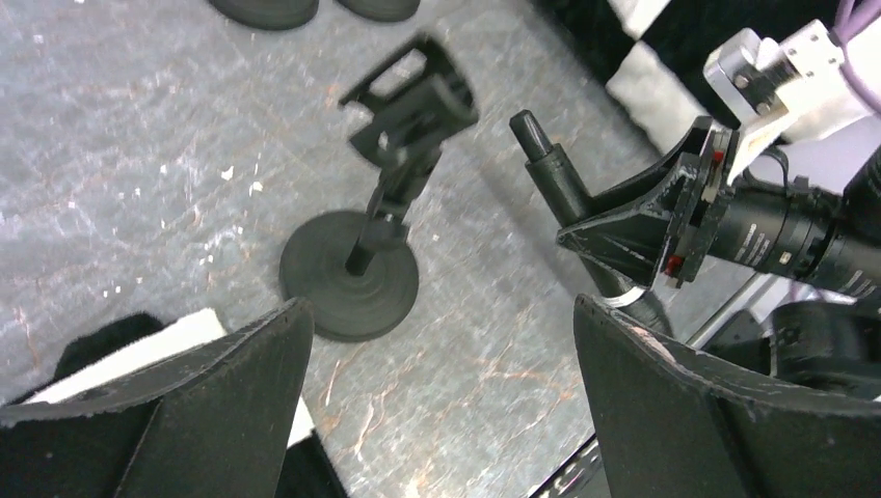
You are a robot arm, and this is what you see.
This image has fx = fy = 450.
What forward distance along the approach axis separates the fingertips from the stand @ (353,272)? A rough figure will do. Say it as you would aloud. Thirteen centimetres.
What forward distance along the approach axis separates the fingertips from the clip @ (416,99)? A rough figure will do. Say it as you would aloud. Six centimetres.
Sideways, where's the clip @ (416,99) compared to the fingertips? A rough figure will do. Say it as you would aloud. One centimetre left.
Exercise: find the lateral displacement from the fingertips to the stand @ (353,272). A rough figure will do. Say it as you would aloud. Seven centimetres left.
